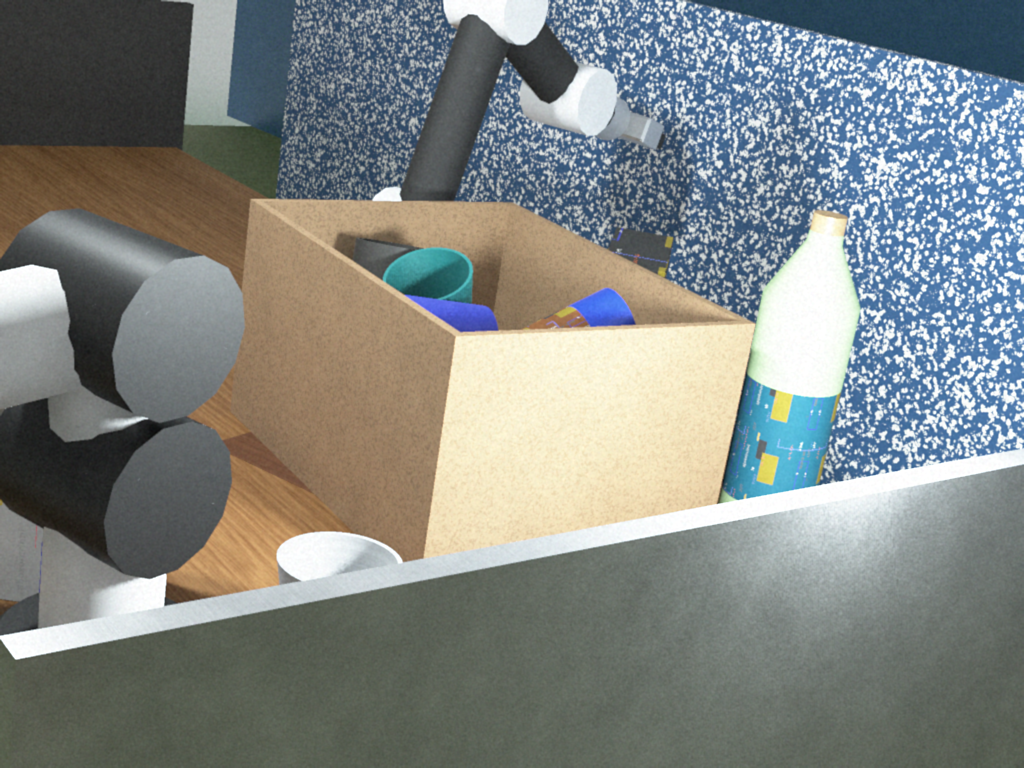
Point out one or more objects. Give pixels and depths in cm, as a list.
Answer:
- bottle [794, 369]: 133.8 cm

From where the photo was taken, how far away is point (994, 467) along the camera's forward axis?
104.2cm

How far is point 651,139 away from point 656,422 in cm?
68.8

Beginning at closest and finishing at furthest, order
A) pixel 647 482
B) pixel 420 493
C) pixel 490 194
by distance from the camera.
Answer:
1. pixel 420 493
2. pixel 647 482
3. pixel 490 194

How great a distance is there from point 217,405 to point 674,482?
0.494m

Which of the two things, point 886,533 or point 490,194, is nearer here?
point 886,533

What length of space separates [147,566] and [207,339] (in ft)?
0.493

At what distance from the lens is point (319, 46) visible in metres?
2.654

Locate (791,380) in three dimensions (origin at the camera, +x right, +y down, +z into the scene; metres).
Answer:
(0.249, -0.003, 1.341)

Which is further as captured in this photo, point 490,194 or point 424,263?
point 490,194

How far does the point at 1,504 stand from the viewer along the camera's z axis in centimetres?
107.9

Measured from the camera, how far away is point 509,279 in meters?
1.607

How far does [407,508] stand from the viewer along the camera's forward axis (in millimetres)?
1216

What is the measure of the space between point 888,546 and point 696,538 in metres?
0.188

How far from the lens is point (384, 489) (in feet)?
4.094

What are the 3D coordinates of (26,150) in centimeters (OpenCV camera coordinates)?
(-79.0, -38.0, 245.4)

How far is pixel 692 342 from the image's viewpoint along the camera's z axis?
126.8 cm

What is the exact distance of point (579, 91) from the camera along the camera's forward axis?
171.7 cm
